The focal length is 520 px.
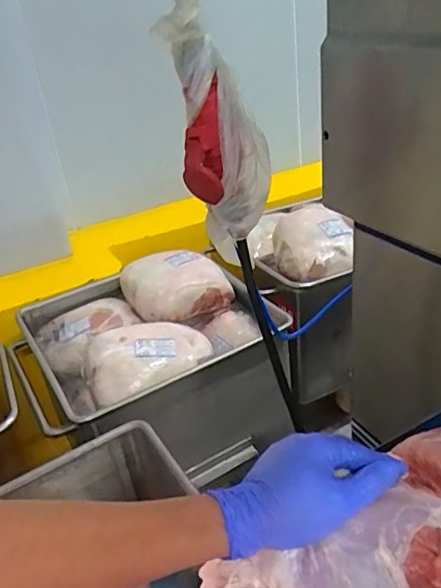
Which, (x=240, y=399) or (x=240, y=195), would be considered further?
(x=240, y=399)

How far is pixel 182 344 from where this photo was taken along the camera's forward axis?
1397 mm

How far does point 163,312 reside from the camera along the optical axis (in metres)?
1.59

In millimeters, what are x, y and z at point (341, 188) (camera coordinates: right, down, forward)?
(180, -156, 776)

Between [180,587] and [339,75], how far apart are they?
60.6 centimetres

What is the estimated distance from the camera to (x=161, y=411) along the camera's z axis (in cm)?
136.5

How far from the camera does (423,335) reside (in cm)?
103.0

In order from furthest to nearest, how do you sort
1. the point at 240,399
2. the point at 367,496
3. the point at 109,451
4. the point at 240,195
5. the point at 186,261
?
the point at 186,261 → the point at 240,399 → the point at 109,451 → the point at 240,195 → the point at 367,496

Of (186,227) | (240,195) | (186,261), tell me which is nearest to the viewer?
(240,195)

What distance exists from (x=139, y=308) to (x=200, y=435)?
16.33 inches

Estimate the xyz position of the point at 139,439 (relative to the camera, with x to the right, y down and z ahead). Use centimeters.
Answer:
(-18.5, 33.2, 119.7)

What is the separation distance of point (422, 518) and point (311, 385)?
1407mm

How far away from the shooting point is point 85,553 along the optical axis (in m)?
0.35

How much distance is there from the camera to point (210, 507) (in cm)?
38.1

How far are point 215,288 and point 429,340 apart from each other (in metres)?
0.72

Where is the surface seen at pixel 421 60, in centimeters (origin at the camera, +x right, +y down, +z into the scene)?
(25.8, -30.1, 67.0)

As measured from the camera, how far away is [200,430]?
56.62 inches

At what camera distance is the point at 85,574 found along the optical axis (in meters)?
0.34

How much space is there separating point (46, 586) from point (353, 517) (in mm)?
225

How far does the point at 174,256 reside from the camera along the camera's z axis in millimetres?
1689

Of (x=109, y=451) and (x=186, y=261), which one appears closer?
(x=109, y=451)

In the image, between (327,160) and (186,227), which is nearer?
(327,160)

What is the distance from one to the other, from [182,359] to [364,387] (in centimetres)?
46.9
